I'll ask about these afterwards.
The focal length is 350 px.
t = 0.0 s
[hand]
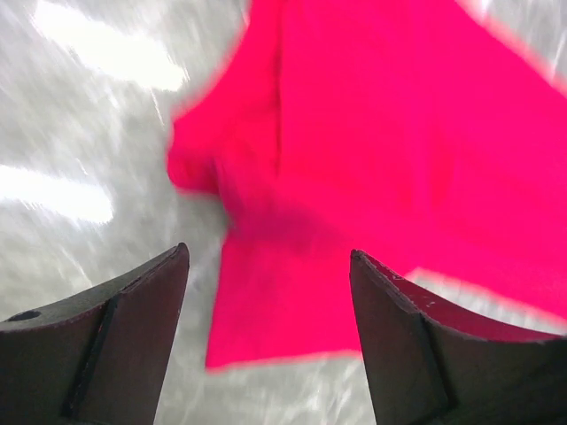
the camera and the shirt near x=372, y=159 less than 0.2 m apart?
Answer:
no
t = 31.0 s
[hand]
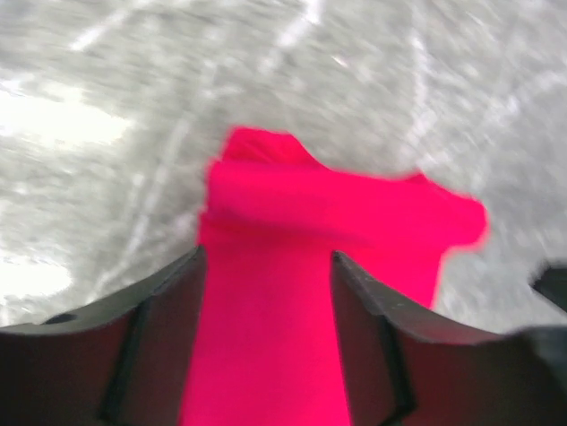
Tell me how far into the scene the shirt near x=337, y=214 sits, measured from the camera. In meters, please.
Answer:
0.267
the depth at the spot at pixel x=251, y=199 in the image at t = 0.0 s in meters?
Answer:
0.259
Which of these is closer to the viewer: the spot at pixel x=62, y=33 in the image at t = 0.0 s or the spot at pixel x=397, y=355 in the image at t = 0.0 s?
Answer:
spot at pixel x=397, y=355 in the image at t = 0.0 s
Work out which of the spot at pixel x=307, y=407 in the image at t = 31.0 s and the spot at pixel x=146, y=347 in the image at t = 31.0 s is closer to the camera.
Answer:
spot at pixel x=146, y=347 in the image at t = 31.0 s
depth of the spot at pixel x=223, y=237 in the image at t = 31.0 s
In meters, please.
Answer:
0.249
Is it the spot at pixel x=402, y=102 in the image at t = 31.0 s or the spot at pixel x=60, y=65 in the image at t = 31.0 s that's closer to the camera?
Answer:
spot at pixel x=60, y=65 in the image at t = 31.0 s
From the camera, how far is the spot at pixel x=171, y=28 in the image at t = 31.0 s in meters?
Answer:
0.238
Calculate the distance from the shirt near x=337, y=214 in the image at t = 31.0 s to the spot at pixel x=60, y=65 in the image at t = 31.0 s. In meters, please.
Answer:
0.208
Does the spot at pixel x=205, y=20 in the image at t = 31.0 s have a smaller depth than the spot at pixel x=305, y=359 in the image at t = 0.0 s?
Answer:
yes
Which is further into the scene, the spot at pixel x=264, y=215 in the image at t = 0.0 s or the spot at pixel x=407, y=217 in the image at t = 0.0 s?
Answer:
spot at pixel x=407, y=217 in the image at t = 0.0 s
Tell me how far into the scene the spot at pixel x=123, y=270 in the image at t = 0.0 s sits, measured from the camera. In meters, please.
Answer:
0.255
